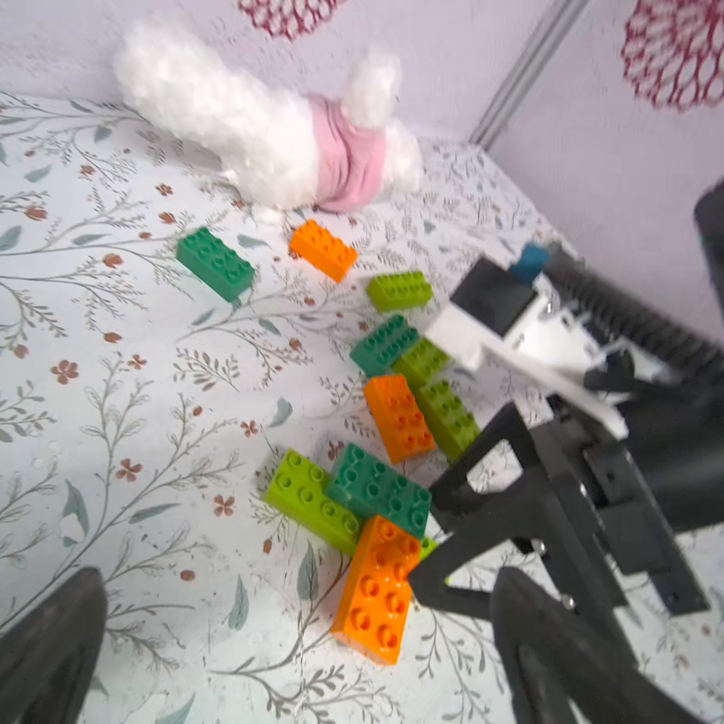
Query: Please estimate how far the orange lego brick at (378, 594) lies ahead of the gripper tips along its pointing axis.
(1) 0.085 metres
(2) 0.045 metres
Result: 1
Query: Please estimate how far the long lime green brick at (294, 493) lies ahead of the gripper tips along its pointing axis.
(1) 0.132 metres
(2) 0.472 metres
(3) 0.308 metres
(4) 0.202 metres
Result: 1
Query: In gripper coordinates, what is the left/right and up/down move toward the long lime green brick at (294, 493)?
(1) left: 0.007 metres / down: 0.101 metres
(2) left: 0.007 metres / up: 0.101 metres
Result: 1
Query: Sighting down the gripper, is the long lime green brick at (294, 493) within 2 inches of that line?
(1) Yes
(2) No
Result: 2
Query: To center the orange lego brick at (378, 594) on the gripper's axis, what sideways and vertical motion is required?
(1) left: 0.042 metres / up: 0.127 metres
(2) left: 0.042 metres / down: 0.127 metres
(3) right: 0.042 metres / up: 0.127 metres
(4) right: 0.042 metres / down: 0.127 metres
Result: 4
